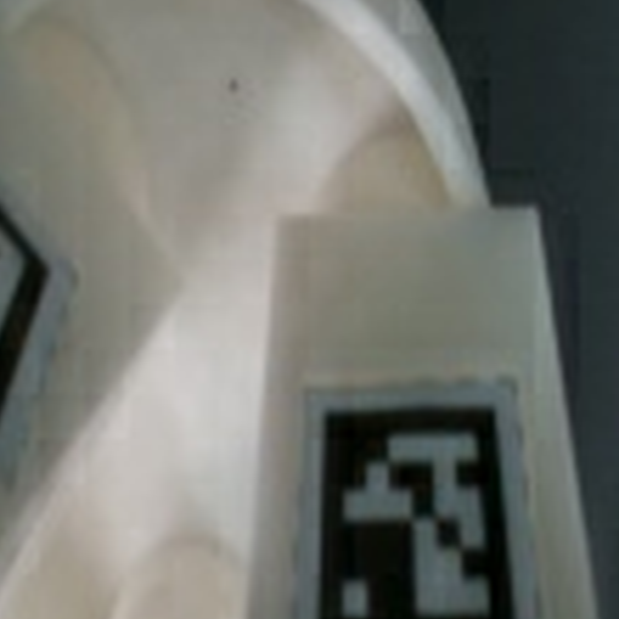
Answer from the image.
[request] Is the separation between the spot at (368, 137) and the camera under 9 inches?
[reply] Yes
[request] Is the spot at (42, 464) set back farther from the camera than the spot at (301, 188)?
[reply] No
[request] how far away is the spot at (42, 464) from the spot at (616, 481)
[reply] Around 4.3 inches
